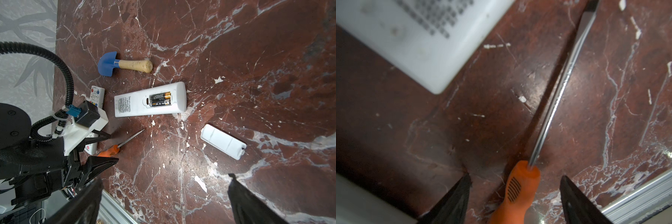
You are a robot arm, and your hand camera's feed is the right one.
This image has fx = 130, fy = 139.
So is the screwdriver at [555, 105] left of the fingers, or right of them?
right

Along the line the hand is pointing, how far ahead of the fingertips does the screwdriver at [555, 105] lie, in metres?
0.010

